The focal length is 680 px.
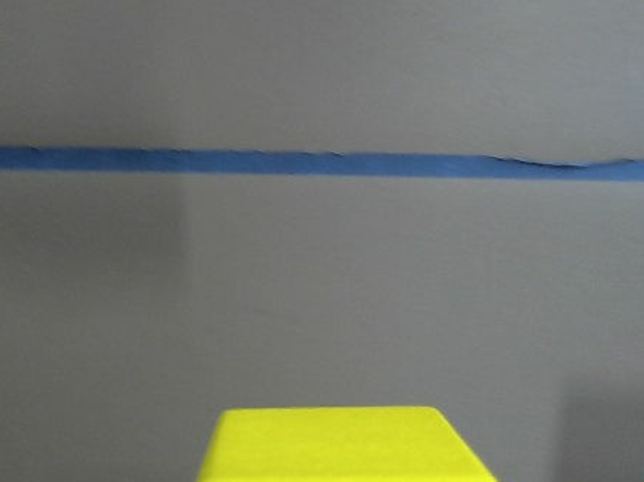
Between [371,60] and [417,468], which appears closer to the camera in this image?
[417,468]

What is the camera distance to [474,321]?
295mm

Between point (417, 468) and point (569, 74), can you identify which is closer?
point (417, 468)

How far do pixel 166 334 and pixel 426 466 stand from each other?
0.18m

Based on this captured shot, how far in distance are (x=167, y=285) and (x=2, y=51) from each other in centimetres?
11.5

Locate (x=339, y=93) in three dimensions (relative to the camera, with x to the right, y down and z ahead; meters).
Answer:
(0.007, -0.062, 0.282)

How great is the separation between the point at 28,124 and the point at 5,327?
83mm

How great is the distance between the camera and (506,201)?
29.4 centimetres

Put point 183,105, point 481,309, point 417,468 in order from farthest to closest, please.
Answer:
1. point 481,309
2. point 183,105
3. point 417,468

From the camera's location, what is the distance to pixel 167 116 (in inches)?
10.75

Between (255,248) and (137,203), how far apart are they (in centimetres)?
5.2

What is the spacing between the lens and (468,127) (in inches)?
11.43

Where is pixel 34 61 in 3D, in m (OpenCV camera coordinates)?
(-0.116, -0.072, 0.264)

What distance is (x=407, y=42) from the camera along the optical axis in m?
0.28

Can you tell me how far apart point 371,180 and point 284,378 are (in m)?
0.09

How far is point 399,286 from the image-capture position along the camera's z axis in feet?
0.95

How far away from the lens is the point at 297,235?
0.28 m

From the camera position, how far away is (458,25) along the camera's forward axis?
11.33 inches

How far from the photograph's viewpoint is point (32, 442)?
0.27 metres

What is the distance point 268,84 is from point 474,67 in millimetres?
88

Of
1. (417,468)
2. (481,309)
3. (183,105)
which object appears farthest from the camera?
(481,309)

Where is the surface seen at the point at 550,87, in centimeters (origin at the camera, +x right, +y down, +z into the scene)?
(9.8, -6.6, 29.5)

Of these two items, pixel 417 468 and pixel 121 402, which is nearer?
pixel 417 468
